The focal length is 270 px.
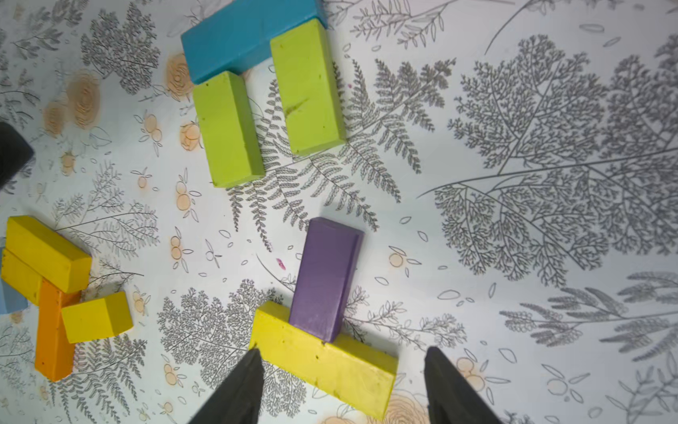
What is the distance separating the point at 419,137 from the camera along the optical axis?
0.462 ft

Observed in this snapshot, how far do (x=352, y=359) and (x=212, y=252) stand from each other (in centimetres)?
11.6

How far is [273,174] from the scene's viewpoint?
170 millimetres

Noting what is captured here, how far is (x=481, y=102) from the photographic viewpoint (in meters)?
0.130

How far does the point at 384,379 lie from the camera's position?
14.4 cm

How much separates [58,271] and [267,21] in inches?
10.01

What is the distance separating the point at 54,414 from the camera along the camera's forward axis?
0.271 m

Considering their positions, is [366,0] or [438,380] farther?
[366,0]

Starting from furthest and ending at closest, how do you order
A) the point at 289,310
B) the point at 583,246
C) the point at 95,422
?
the point at 95,422 > the point at 289,310 > the point at 583,246

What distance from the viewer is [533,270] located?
129 millimetres

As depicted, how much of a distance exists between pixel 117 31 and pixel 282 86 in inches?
6.32

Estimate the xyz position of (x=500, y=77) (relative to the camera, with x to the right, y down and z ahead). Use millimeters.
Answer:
(77, -59, 127)

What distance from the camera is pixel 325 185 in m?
0.160

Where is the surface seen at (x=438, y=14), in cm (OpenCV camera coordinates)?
(5.0, -9.2, 13.3)

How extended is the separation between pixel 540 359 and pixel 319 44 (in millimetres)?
183

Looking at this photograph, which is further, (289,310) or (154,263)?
(154,263)

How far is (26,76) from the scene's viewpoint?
9.52 inches
